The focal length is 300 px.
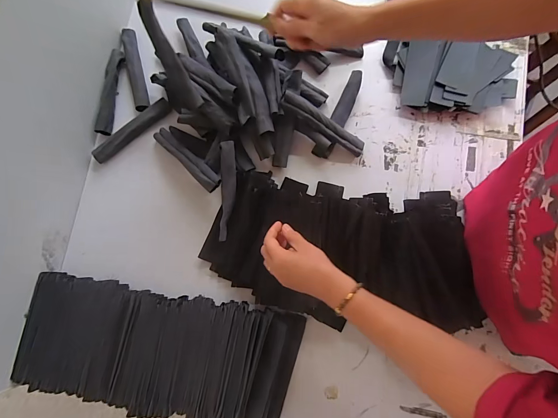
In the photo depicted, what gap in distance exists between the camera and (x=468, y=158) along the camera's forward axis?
1.969 feet

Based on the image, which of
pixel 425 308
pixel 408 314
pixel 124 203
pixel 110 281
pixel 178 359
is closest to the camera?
pixel 408 314

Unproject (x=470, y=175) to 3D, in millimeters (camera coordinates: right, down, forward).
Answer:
(379, -67, 594)

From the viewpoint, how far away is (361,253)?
50.4cm

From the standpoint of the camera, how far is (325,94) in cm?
62.4

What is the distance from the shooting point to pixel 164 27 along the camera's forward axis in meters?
0.67

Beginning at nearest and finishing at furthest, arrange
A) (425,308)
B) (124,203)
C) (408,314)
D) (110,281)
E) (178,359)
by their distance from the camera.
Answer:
(408,314), (425,308), (178,359), (110,281), (124,203)

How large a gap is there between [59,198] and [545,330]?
0.77 metres

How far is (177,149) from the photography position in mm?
599

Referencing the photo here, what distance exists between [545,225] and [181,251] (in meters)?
0.57

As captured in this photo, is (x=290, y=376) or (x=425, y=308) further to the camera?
(x=290, y=376)

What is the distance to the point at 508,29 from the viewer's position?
0.36 meters

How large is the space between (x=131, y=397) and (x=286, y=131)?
0.56 metres

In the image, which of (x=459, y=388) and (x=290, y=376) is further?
(x=290, y=376)

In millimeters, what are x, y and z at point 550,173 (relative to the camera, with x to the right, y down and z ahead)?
(249, -32, 274)

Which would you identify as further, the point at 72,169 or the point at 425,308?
the point at 72,169

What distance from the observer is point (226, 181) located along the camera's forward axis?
0.57 meters

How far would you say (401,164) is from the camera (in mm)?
607

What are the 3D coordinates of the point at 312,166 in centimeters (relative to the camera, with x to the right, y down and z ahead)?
(6.8, -8.8, 61.7)

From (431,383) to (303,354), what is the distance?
0.930 feet

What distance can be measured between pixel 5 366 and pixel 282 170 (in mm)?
588

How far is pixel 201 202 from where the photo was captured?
62.9cm

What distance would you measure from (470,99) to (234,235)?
1.766 ft
